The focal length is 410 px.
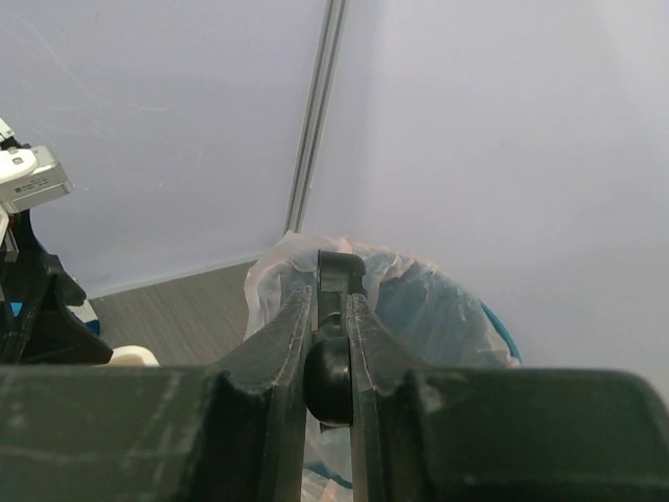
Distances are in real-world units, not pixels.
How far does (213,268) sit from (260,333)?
752 millimetres

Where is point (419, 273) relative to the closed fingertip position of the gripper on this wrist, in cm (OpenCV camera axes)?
(9.5, 0.7, 30.4)

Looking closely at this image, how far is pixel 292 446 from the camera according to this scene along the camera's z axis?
0.080 metres

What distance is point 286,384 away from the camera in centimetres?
7.0

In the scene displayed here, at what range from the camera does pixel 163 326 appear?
659mm

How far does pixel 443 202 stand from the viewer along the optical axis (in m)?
0.656

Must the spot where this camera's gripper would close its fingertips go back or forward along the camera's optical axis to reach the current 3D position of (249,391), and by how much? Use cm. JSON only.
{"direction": "back", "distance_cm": 10.7}

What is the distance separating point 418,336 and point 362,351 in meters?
0.397

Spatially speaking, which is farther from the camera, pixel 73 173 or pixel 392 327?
pixel 73 173

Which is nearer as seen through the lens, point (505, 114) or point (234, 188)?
point (505, 114)

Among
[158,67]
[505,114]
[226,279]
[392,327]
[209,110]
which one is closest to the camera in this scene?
[392,327]

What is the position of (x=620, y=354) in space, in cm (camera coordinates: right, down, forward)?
(35.5, 12.9, 50.5)

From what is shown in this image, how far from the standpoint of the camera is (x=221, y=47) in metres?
0.654

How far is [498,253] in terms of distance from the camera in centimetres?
60.3

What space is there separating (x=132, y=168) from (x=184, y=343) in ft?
0.986

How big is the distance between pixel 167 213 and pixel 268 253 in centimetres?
46.3

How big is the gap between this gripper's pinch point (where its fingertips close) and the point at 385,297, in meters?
0.319

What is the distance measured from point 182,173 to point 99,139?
144 millimetres

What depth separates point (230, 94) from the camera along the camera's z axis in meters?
0.706

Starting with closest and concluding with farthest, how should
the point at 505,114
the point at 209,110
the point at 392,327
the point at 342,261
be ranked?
the point at 342,261
the point at 392,327
the point at 505,114
the point at 209,110

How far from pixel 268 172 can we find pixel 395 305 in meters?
0.491

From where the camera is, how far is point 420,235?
0.705 metres

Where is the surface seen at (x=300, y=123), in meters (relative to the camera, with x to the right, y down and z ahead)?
(-0.072, -0.257, 0.831)

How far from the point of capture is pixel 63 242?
26.30 inches

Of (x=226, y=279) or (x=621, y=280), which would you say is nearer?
(x=621, y=280)

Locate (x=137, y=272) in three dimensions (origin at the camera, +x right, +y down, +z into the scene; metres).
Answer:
(-0.365, 0.040, 0.748)

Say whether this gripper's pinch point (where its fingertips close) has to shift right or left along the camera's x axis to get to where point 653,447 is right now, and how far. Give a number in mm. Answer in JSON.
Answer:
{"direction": "right", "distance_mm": 26}
